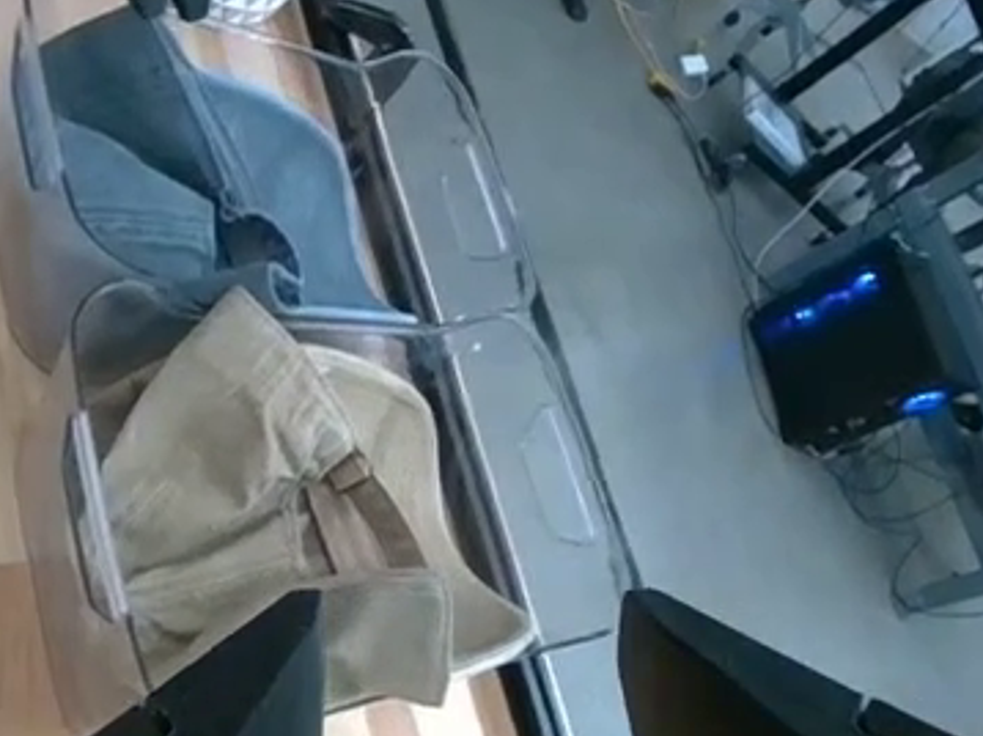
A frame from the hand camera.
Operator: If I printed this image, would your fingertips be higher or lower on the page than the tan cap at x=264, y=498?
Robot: Lower.
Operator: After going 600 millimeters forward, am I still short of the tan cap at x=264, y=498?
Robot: No.
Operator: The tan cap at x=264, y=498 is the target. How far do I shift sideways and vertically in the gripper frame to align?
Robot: Left: 72 millimeters / down: 90 millimeters.
